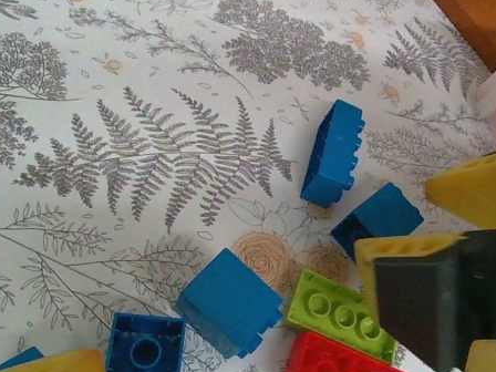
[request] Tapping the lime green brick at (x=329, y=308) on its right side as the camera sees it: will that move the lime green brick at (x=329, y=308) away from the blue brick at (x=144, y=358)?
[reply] no
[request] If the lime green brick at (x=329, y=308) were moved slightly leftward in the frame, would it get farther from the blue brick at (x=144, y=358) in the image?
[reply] no
